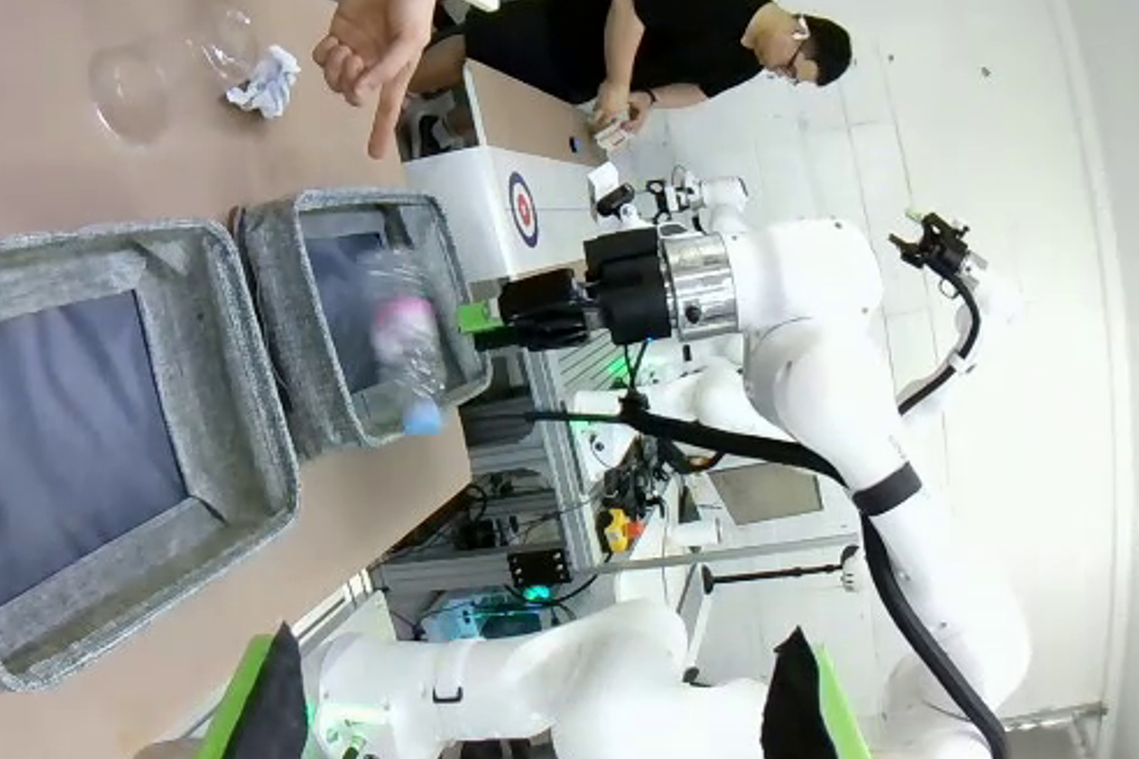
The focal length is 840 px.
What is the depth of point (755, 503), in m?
2.344
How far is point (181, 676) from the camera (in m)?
0.555
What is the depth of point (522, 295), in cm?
65.6
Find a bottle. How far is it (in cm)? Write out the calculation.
Pixel: (406, 336)
Opposite edges: (376, 347), (438, 336)
Size in pixels = √((438 - 376)² + (347 - 336)²) = 63 px
Real size ≈ 6.7 cm
Distance from the camera = focal length · real size / size in pixels = 840 · 6.7 / 63 = 89.3 cm
